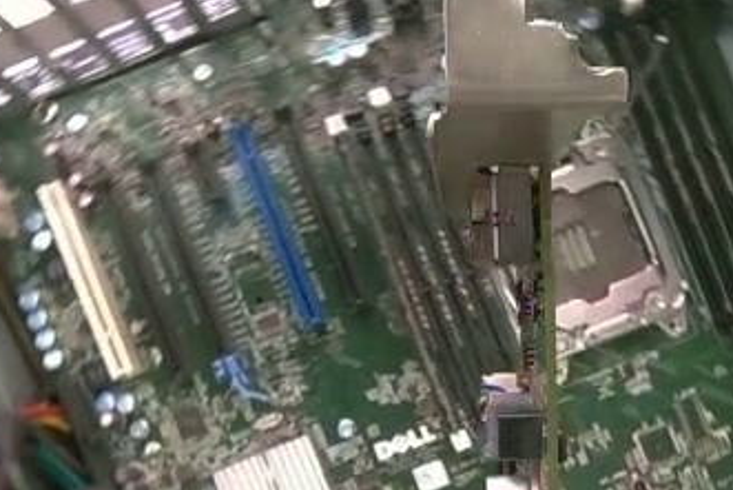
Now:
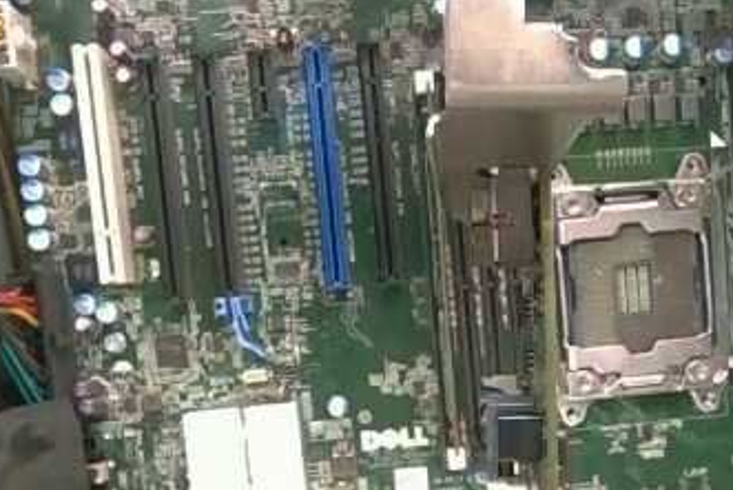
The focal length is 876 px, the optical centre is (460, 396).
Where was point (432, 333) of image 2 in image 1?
[411, 339]
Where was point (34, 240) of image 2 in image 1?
[49, 361]
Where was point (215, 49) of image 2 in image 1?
[157, 156]
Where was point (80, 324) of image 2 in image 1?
[105, 420]
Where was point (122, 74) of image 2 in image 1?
[85, 199]
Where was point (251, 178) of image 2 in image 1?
[216, 254]
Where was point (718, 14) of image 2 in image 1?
out of view
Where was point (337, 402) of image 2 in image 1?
[345, 424]
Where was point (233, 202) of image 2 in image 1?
[207, 279]
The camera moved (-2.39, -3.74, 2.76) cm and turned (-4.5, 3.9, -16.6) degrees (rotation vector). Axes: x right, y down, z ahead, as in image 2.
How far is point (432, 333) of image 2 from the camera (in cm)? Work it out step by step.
Same point in image 1: (411, 339)
Lens distortion: small
Without the rotation = (411, 339) rotated by (4.5, -3.9, 16.6) degrees = (380, 249)
Shift in y = 249 - 333 = -84 px
Pixels from centre = 249 - 396 = -147 px
Depth = (focal length * move down - pixels from centre * move ahead) / shift = (876 * (-3.74) - (-147) * 2.76) / (-84) = (-3276.24 - (-405.72)) / (-84) = -2870.52 / (-84) = 34.2 cm
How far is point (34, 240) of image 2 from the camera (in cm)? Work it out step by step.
Same point in image 1: (49, 361)
Lens distortion: small
Without the rotation = (49, 361) rotated by (4.5, -3.9, 16.6) degrees = (8, 160)
Shift in y = 160 - 240 = -80 px
Pixels from centre = 160 - 396 = -236 px
Depth = (focal length * move down - pixels from centre * move ahead) / shift = (876 * (-3.74) - (-236) * 2.76) / (-80) = (-3276.24 - (-651.36)) / (-80) = -2624.88 / (-80) = 32.8 cm
